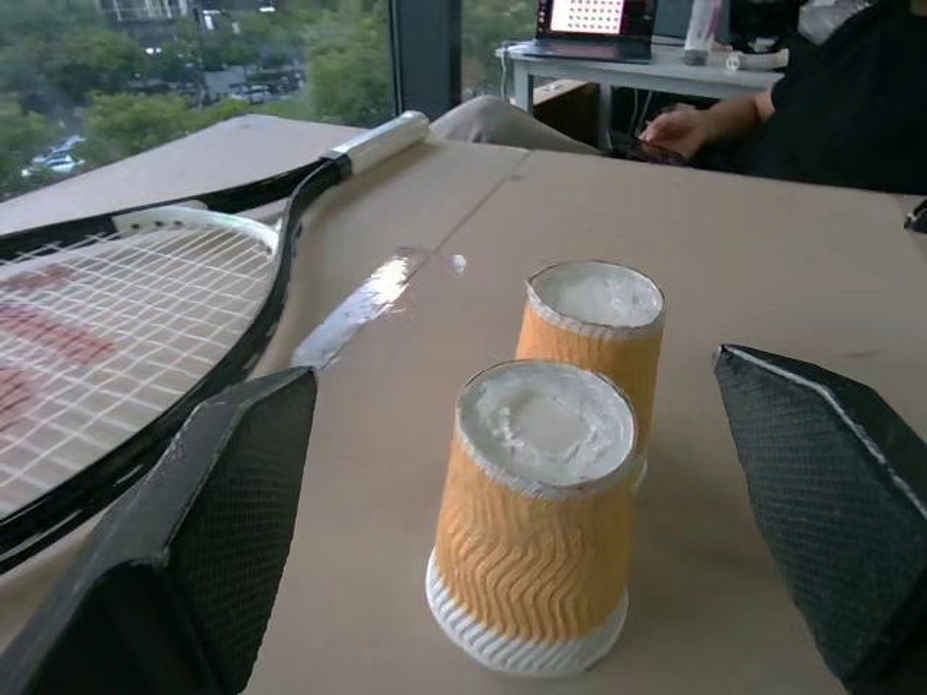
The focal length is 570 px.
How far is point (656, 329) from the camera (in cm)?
20.1
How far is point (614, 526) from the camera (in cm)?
15.3
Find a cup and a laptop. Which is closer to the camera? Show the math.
Cup: at (526, 579), depth ≈ 15.8 cm
Laptop: at (577, 29), depth ≈ 139.7 cm
Compare the depths: 15.8 < 139.7
Answer: cup
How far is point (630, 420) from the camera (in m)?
0.15
